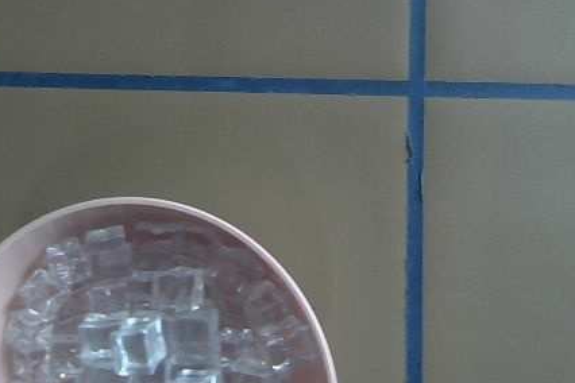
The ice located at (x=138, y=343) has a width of 3 cm.
